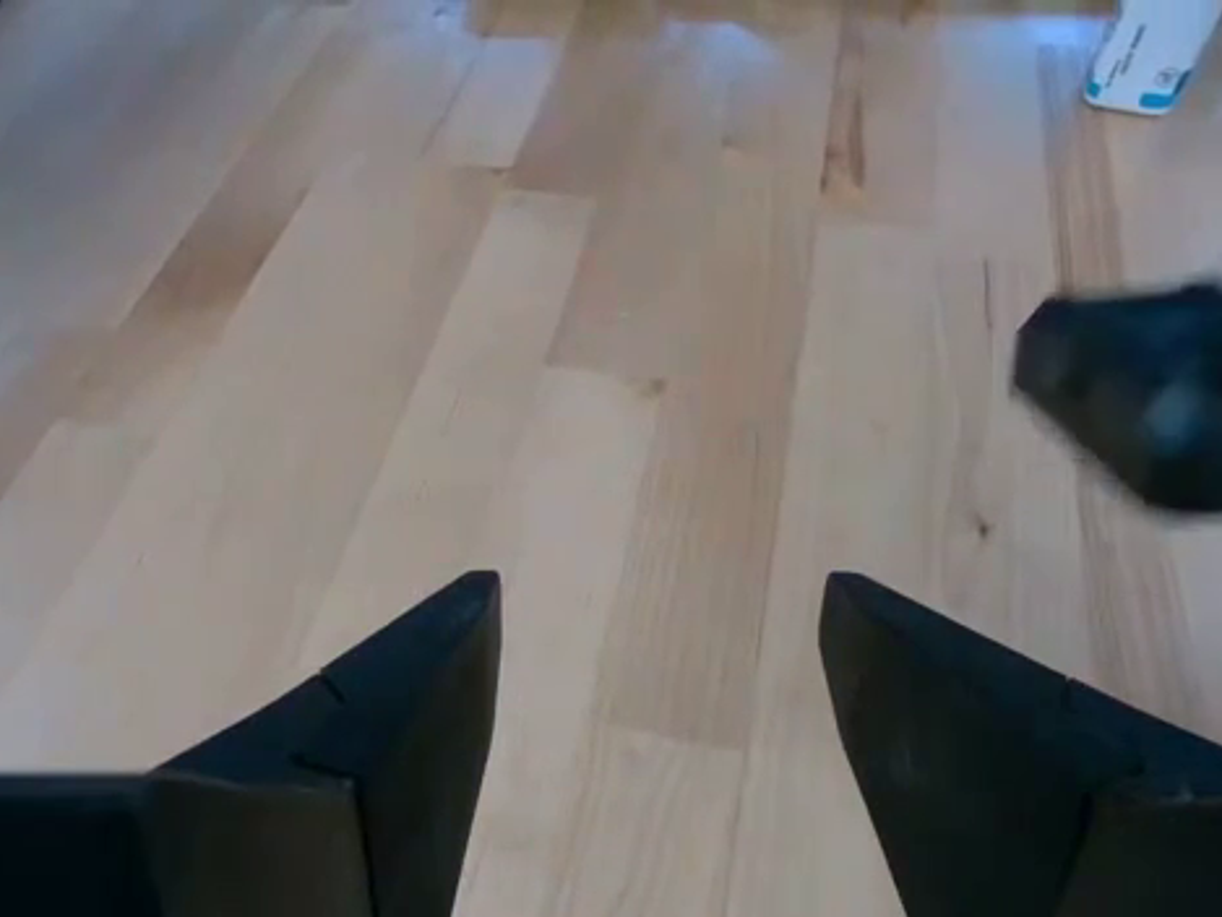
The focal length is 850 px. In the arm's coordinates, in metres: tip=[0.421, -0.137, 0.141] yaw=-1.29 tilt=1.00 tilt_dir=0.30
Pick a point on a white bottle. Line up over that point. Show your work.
White bottle: pixel (1134, 56)
Going straight down, the gripper lands at: (647, 875)
Gap right in the picture ≈ 0.224 m
Gap up in the picture ≈ 0.309 m
Picture right, in the arm's axes = (cos(yaw), sin(yaw)) = (cos(-1.29), sin(-1.29)) = (0.277, -0.961)
Picture up, in the arm's axes = (-sin(yaw), cos(yaw)) = (0.961, 0.277)
Move = gap right × picture right + gap up × picture up = 0.224 × (0.277, -0.961) + 0.309 × (0.961, 0.277) = (0.359, -0.130) m
Goal = tip + move = (0.421, -0.137) + (0.359, -0.130) = (0.780, -0.267) m
Distance to move = √(0.359² + (-0.130)²) = 0.382 m
Already lined up (within 0.02 m)? 0.382 ≥ 0.02, so no
